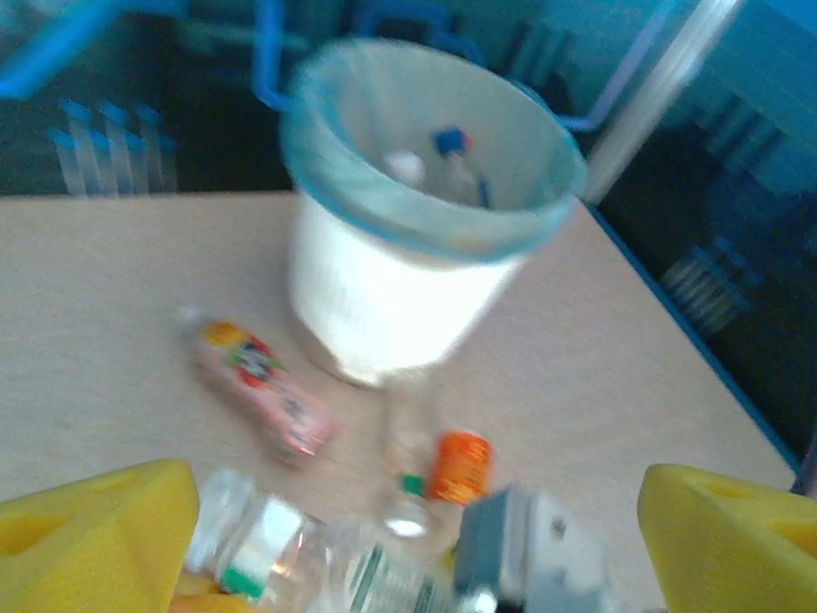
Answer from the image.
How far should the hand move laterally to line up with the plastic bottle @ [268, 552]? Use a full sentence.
The lateral move that lines the hand up with the plastic bottle @ [268, 552] is 6.2 centimeters left.
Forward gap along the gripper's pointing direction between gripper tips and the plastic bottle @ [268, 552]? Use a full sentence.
The approach depth from the fingertips to the plastic bottle @ [268, 552] is about 7.0 centimeters.
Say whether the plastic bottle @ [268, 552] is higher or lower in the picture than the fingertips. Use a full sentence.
In the picture, the plastic bottle @ [268, 552] appears lower than the fingertips.
